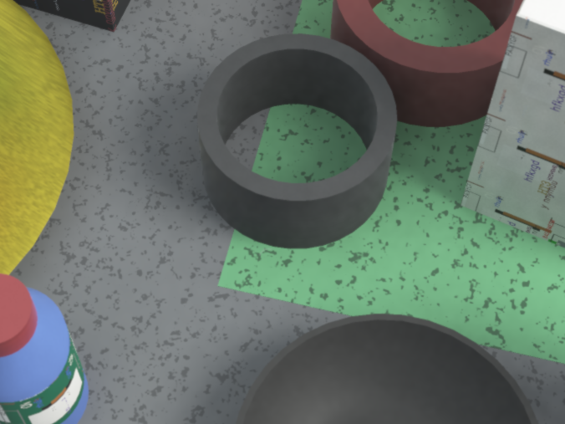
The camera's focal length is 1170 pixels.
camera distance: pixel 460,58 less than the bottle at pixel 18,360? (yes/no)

no

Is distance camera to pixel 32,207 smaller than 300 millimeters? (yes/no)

no

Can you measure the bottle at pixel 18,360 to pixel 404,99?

240 millimeters

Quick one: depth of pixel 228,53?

629 millimeters

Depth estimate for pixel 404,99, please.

591 millimeters

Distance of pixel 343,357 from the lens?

526 millimeters

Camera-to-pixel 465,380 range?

520 millimeters

